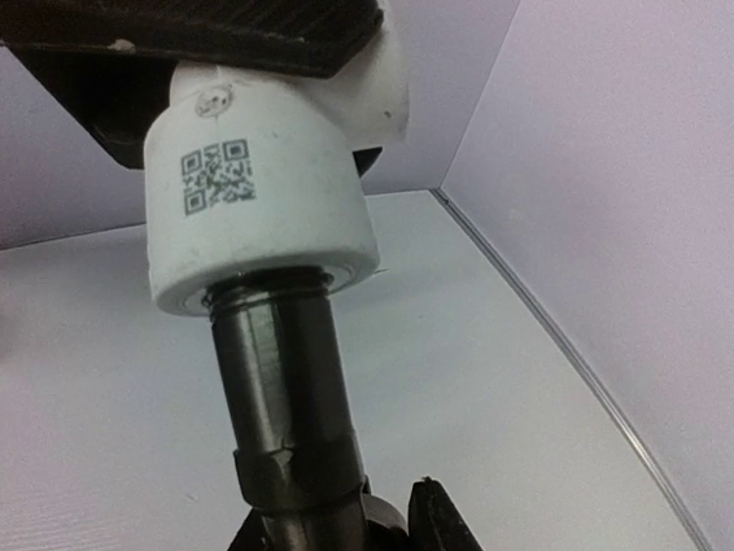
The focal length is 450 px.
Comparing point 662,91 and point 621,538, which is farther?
point 662,91

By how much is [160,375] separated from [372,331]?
0.786 feet

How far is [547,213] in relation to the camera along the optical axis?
2.039ft

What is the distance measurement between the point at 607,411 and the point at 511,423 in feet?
0.554

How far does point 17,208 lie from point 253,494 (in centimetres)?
57.3

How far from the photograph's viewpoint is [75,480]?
0.978 feet

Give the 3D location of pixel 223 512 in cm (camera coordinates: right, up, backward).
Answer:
(-11.8, -19.9, -32.5)

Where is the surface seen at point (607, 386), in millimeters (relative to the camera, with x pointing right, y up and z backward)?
(340, -156, -556)

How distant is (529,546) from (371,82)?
45.0 centimetres

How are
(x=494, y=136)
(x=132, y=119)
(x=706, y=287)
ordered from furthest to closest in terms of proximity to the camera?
(x=494, y=136) > (x=706, y=287) > (x=132, y=119)

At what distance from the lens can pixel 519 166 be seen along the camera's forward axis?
2.142 feet

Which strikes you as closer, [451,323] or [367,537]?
[367,537]

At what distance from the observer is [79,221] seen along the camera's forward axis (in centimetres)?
49.9

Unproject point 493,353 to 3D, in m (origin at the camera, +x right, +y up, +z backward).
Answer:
(0.157, -0.096, -0.534)

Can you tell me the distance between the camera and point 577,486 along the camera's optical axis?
425mm

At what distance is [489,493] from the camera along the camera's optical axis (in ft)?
1.311

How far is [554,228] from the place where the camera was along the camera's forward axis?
615mm

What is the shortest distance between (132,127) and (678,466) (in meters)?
0.670

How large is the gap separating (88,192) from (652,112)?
0.712 meters

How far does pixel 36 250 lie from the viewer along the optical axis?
44.7 cm

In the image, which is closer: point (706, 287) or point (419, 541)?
point (419, 541)

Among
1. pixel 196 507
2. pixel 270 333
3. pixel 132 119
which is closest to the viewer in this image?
pixel 270 333

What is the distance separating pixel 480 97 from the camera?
0.688 metres
